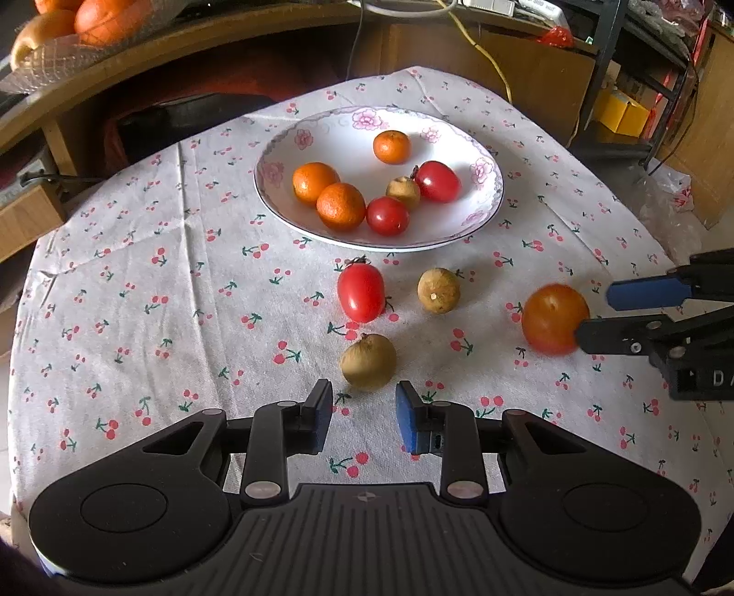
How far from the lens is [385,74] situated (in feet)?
1.23

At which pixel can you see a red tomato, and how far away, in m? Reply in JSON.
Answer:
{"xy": [360, 292], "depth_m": 0.185}

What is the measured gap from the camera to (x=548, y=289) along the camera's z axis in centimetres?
17.5

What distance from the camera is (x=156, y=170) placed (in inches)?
11.18

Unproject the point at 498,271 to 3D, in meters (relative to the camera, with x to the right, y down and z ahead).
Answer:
(0.092, -0.026, 0.224)

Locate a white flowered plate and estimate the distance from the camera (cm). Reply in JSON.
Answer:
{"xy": [348, 137], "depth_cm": 28.2}

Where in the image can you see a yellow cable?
(486, 55)

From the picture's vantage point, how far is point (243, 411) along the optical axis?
168mm

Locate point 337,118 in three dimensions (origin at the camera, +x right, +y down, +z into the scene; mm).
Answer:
(-25, -174, 276)

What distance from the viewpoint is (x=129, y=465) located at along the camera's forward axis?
5.7 cm

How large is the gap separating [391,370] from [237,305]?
0.340 feet

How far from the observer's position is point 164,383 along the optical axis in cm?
17.2

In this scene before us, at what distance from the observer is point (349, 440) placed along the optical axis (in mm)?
163

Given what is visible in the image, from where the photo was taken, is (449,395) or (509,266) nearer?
(449,395)

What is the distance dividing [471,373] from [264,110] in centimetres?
34.1

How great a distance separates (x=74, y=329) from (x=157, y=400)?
103 millimetres

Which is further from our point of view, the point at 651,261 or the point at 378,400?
the point at 651,261

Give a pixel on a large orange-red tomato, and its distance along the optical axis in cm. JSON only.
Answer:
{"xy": [555, 318], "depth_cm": 16.7}

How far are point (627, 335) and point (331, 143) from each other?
268 mm

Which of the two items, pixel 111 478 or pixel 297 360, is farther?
pixel 297 360

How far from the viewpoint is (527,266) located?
0.23 meters
